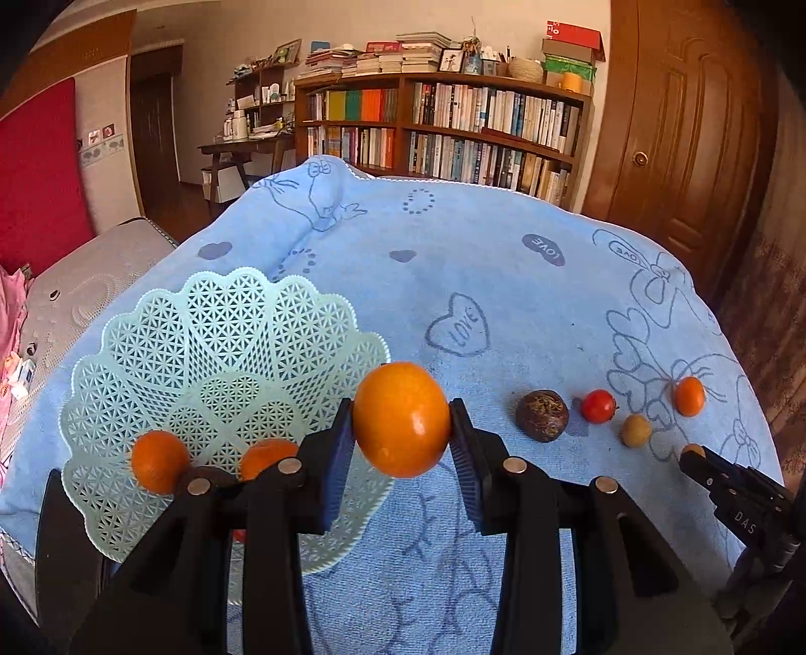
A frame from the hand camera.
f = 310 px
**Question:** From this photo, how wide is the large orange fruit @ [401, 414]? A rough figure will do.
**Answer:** 3 centimeters wide.

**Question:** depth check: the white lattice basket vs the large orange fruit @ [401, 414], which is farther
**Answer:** The white lattice basket.

